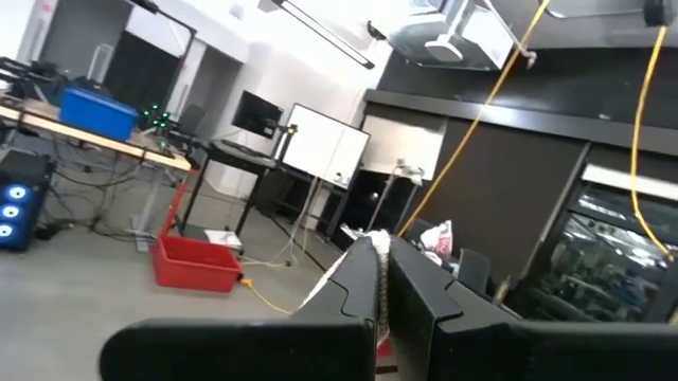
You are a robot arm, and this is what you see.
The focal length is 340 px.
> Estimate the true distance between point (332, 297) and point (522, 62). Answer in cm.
423
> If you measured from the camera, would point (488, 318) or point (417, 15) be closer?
point (488, 318)
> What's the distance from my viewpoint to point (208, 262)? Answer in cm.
283
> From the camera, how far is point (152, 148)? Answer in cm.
263
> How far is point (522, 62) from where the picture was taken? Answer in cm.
357
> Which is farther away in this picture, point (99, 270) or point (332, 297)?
point (99, 270)
